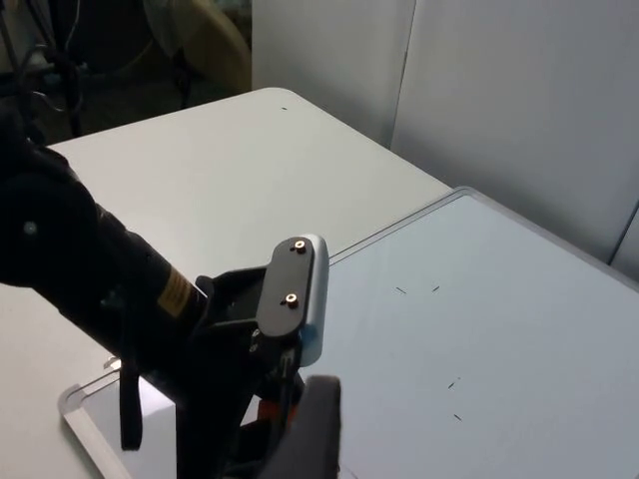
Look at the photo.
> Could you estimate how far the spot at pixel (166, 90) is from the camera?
approximately 2791 millimeters
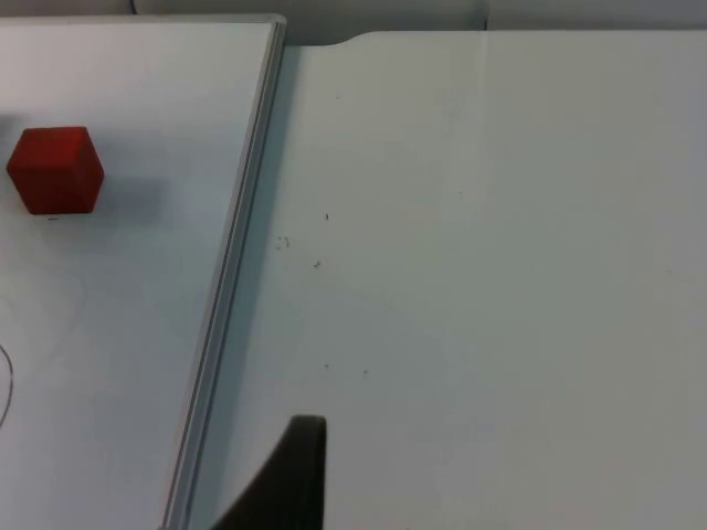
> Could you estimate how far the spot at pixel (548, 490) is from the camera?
approximately 385 millimeters
